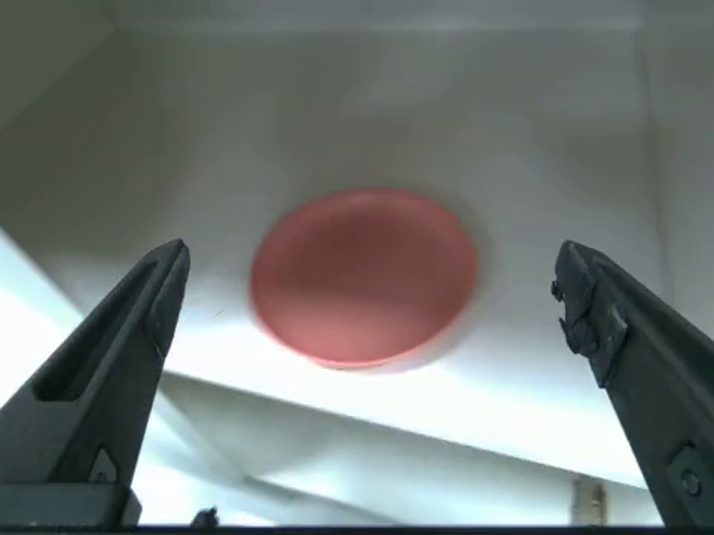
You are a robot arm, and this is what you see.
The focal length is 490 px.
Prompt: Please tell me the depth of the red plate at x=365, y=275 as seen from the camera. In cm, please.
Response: Roughly 36.1cm from the viewpoint.

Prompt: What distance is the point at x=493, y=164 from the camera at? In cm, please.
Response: Roughly 41.5cm.

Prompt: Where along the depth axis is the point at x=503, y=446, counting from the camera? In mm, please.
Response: Roughly 282mm.

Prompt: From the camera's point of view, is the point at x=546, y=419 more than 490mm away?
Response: Nope.

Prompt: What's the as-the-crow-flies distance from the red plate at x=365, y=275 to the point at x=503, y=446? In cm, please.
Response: About 14.9cm, straight-line.

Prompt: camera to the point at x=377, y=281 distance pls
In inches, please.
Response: 14.0in from the camera.

